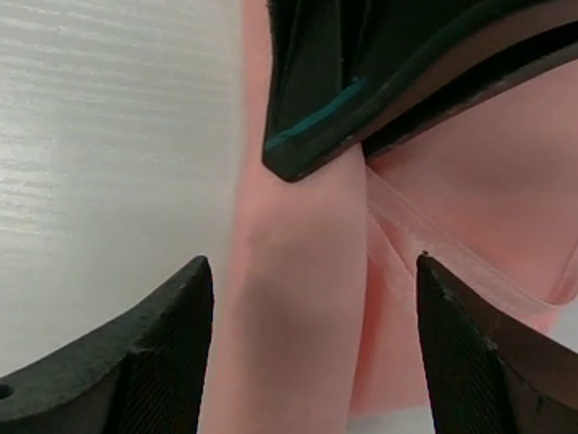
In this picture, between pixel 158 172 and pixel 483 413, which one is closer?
pixel 483 413

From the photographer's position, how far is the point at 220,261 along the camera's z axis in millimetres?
183

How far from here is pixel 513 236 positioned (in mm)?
204

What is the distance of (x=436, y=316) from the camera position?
123mm

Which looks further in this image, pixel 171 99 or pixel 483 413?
pixel 171 99

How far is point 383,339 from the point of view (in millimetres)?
198

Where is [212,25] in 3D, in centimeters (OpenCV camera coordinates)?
(-2.0, -5.1, 16.8)

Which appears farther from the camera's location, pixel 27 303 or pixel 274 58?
pixel 27 303

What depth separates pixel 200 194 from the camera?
0.177 meters

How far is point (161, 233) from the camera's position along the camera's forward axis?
0.177m

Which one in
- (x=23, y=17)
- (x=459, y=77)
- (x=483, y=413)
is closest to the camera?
(x=483, y=413)

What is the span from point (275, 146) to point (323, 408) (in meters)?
0.079

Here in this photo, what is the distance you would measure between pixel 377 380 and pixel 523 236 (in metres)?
0.066

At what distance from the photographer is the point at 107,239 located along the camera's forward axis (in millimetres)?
174

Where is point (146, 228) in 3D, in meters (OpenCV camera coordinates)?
(-0.038, 0.003, 0.176)

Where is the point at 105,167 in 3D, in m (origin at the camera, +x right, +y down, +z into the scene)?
(-0.048, -0.013, 0.170)

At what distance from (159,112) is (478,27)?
98 mm

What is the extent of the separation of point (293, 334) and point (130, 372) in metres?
0.090

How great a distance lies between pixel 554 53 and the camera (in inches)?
4.47

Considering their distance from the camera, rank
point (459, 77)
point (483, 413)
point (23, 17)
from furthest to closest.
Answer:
1. point (23, 17)
2. point (459, 77)
3. point (483, 413)

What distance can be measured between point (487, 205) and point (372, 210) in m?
0.038

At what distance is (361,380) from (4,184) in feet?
0.383

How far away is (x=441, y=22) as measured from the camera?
0.337 ft
